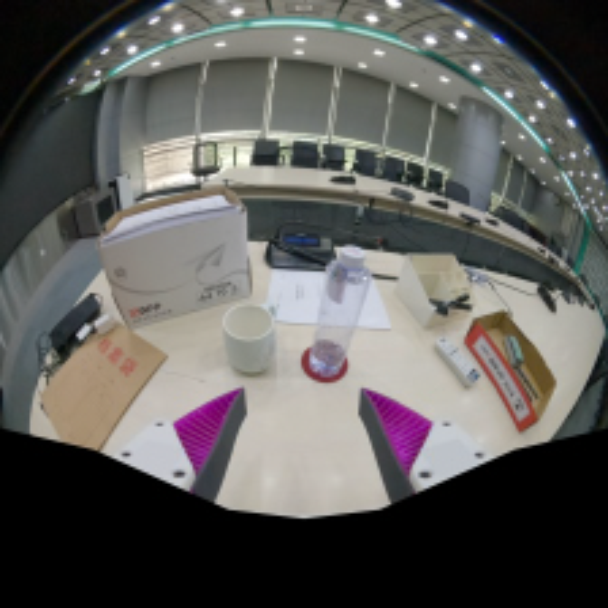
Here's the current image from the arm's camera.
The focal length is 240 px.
(1) What's the range from the camera to the white box at column 175, row 259?
Solution: That's 40.3cm.
(2) Depth to the red coaster at column 324, row 378, please.
Solution: It's about 41.7cm away.
(3) Which is at a greater distance from the camera, the counter at column 299, row 468 or point column 346, row 427?
Solution: Point column 346, row 427, I'd say.
(4) Compute the norm of the vector from the counter at column 299, row 468 to the red coaster at column 324, row 378.
Solution: Straight line: 17.3cm.
(5) depth of point column 199, row 156
Solution: About 357.0cm.
(6) hey which is further back, point column 183, row 321 or point column 403, row 280
Solution: I'd go with point column 403, row 280.
(7) need distance the white box at column 175, row 259 to point column 183, row 321
Solution: I'd say 14.8cm.
